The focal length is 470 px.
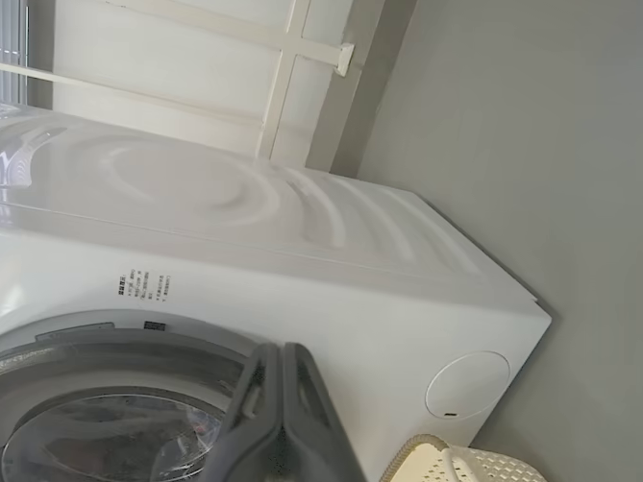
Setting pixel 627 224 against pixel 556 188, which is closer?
pixel 627 224

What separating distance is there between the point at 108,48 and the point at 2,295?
0.868 m

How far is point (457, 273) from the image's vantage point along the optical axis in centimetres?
57.3

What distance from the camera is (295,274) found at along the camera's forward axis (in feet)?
1.485

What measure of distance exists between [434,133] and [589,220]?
0.386 meters

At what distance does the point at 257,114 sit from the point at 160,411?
2.898ft

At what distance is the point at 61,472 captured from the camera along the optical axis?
47.3 centimetres

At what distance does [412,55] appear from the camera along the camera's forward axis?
1028 millimetres

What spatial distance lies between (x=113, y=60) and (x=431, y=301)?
3.173 feet

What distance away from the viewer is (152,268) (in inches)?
15.90

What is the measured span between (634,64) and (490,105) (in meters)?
0.236

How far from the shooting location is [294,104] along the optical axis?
1.220 metres

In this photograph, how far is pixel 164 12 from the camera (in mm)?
987

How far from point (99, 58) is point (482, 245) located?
93.5 centimetres

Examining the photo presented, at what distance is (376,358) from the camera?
0.505 metres

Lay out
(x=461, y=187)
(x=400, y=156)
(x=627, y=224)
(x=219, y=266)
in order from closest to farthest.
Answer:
(x=219, y=266), (x=627, y=224), (x=461, y=187), (x=400, y=156)

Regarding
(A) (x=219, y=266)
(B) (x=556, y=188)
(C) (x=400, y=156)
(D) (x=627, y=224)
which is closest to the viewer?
(A) (x=219, y=266)

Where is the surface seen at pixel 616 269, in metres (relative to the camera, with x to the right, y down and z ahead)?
(0.296, 0.030, 0.505)

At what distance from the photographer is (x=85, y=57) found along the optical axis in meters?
1.062

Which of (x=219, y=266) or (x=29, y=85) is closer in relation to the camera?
(x=219, y=266)

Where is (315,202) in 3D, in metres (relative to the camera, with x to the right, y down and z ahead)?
(-0.009, -0.053, 0.654)

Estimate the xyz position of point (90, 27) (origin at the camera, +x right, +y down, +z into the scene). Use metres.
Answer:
(-0.522, -0.487, 1.040)

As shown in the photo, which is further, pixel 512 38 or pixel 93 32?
pixel 93 32
